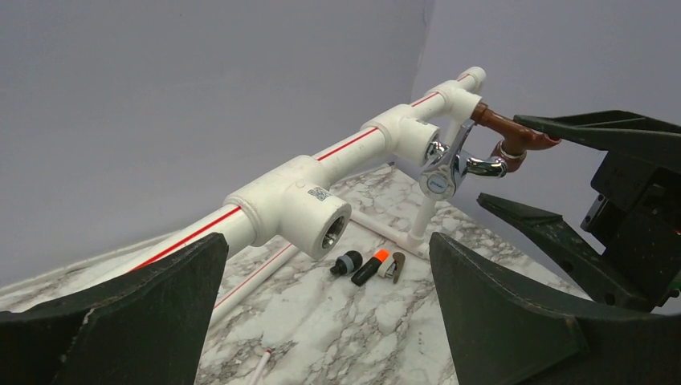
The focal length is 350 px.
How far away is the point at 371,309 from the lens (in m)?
0.613

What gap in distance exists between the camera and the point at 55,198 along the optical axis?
1.745ft

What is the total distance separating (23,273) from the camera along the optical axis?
1.848ft

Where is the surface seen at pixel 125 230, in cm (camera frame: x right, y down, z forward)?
(-40.4, 6.4, 63.8)

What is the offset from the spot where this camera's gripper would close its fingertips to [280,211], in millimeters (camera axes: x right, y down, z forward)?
(-27, -11, 41)

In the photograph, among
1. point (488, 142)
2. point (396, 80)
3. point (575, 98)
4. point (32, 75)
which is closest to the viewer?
point (32, 75)

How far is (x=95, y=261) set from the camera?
24.27 inches

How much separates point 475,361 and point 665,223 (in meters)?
0.189

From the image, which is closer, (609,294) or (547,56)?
(609,294)

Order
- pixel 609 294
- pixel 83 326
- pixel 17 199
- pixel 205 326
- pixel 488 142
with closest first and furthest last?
pixel 83 326 → pixel 205 326 → pixel 609 294 → pixel 17 199 → pixel 488 142

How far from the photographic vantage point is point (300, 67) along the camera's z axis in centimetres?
68.7

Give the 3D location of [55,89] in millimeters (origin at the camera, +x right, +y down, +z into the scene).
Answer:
(-385, -143, 459)

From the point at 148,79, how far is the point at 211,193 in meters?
0.259

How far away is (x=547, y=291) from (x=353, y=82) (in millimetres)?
773

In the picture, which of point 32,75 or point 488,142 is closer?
point 32,75

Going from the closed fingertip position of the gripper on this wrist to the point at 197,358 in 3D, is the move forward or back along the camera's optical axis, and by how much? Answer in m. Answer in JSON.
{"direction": "back", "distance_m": 0.030}

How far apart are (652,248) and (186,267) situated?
25.7 cm

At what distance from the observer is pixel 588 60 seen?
634 mm

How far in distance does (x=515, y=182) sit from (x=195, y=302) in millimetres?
827

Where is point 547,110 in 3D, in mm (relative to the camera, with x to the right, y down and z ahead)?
(420, -178, 711)

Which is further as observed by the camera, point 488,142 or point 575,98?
point 488,142

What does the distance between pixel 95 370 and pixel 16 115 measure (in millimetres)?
554

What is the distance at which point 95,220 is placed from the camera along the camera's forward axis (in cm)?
59.2

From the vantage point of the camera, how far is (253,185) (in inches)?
7.53

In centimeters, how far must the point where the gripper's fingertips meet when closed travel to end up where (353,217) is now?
64.7

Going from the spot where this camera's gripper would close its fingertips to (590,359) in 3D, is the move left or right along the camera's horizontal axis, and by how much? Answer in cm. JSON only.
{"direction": "right", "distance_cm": 4.7}

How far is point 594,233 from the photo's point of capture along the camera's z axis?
26.5 cm
